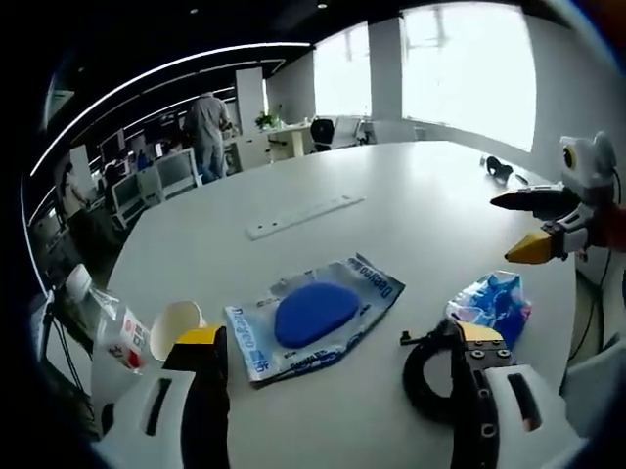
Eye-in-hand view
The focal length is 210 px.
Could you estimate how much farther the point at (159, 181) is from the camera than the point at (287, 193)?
85.7 cm.

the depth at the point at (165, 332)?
14.9 cm.

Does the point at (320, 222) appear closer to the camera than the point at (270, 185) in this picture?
Yes.

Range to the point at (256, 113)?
441.5 cm.

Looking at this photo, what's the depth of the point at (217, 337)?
8.6 cm.

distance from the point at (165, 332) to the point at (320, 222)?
35.3 cm.

